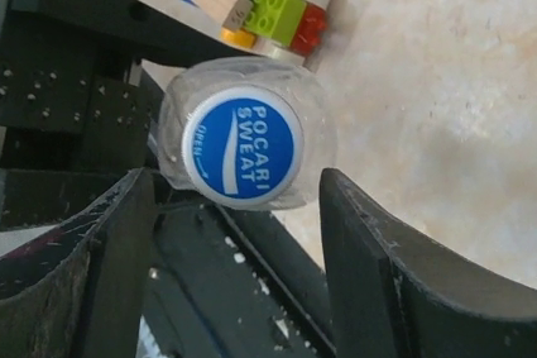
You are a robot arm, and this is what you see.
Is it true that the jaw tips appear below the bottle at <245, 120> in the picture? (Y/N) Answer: Y.
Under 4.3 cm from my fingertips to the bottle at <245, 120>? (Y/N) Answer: Y.
